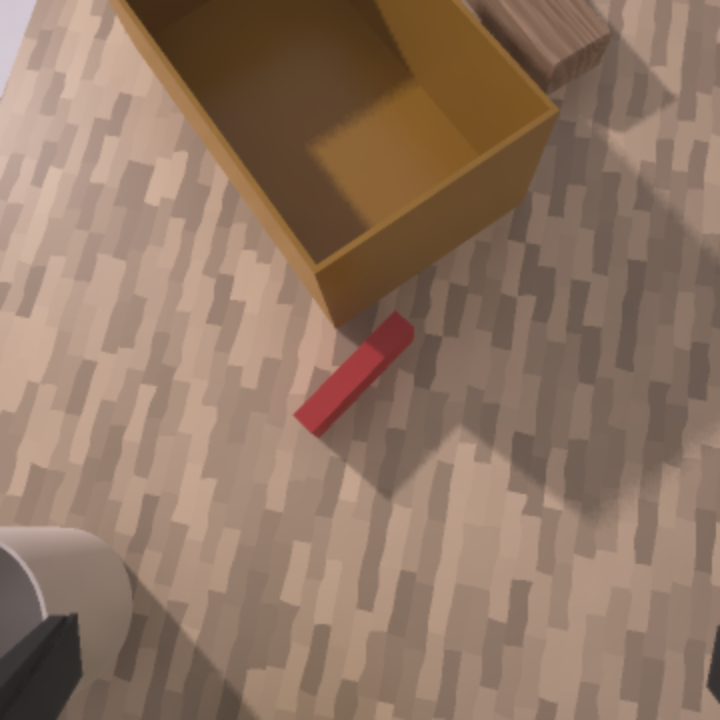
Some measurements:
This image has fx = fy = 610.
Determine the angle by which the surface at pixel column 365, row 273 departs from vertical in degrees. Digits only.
0
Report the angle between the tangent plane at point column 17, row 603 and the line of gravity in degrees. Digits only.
90
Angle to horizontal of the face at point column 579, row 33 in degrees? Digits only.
0
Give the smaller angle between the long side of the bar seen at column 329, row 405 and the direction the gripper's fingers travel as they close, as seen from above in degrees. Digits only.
47
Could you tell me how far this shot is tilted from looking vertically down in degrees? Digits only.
14
